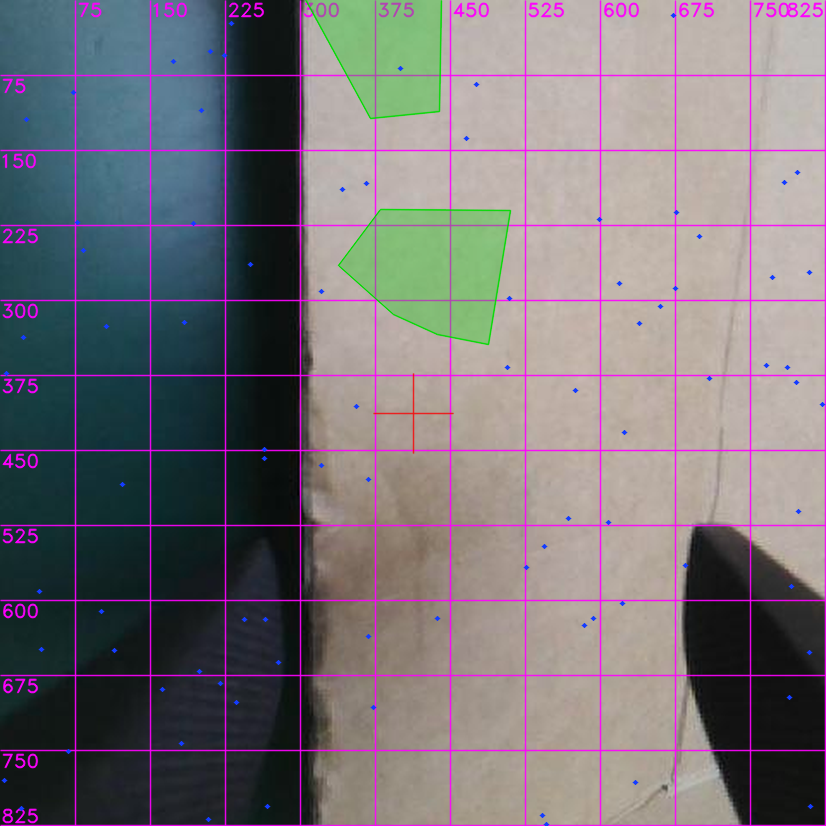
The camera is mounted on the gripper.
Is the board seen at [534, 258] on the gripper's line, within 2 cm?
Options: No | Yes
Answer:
No
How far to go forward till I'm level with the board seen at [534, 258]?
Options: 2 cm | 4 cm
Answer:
4 cm
